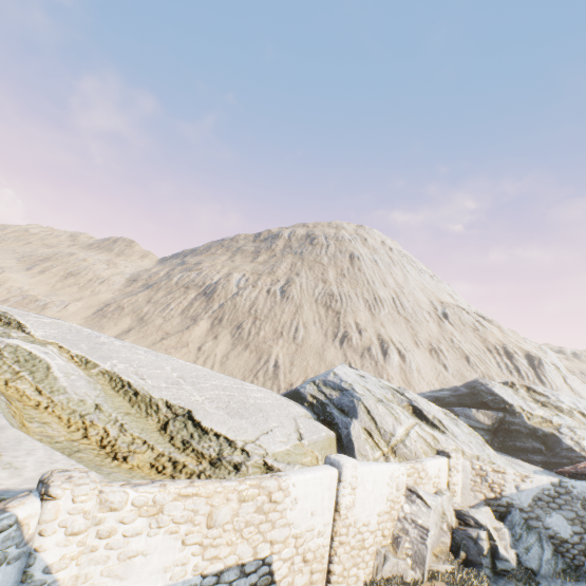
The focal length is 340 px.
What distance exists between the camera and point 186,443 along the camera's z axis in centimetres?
976

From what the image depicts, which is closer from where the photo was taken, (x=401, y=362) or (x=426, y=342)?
(x=401, y=362)

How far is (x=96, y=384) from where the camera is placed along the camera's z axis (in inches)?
396

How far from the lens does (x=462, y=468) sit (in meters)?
13.0

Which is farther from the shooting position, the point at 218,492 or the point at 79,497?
the point at 218,492

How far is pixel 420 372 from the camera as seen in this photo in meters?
45.9

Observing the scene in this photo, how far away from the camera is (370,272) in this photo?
2745 inches

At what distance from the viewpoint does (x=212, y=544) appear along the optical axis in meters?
6.27

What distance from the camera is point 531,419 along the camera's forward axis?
2437 centimetres

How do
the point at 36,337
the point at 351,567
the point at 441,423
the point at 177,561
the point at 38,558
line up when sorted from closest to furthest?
the point at 38,558 → the point at 177,561 → the point at 351,567 → the point at 36,337 → the point at 441,423

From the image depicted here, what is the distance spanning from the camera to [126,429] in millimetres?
9337

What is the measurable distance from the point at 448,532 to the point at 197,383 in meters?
9.85

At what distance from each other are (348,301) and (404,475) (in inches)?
1925

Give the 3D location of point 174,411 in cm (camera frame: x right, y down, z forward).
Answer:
(-368, 370, 1046)

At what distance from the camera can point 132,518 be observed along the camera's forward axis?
212 inches

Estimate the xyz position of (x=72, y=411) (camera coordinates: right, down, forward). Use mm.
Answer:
(-5960, 3213, 9032)

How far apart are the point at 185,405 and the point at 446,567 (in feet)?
31.1

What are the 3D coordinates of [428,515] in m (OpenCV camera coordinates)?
(4.16, 6.88, 10.50)

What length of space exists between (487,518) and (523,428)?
1569 cm

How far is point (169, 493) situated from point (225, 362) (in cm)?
3868

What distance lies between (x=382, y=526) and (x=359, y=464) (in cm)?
206

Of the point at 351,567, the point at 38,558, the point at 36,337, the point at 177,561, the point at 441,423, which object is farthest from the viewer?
the point at 441,423

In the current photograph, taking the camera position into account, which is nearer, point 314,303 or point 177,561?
point 177,561
